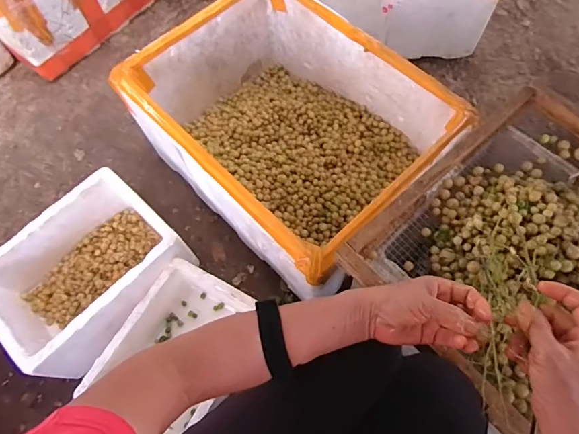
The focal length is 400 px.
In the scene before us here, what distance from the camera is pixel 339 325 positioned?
395mm

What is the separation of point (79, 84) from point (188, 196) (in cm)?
47.6

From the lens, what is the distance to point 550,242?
20.85 inches

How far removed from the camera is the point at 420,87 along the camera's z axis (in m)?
0.755

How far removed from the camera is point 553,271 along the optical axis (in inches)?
20.33

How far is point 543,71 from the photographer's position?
1.104 metres

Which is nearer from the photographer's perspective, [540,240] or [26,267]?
[540,240]

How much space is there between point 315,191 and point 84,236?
512 mm

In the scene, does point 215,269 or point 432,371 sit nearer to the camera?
point 432,371

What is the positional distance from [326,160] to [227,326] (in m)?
0.533

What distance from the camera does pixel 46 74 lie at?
110.3cm

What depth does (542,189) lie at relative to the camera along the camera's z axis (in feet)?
1.864

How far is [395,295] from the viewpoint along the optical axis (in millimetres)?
394

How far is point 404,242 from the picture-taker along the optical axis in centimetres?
58.8

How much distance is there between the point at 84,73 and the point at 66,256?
0.560 metres

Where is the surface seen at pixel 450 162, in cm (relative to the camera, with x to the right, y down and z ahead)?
(24.6, -8.3, 60.3)

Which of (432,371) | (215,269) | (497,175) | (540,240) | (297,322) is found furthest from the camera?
(215,269)

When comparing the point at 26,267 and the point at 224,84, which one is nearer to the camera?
the point at 26,267

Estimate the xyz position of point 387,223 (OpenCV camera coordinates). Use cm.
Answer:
(14.5, 0.9, 58.2)

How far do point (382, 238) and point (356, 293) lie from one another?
213 mm

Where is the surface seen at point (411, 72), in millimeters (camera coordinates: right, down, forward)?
(233, -276, 754)

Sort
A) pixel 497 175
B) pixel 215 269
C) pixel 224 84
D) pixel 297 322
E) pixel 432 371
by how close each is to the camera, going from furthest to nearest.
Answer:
1. pixel 224 84
2. pixel 215 269
3. pixel 497 175
4. pixel 432 371
5. pixel 297 322

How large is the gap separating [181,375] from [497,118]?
0.608m
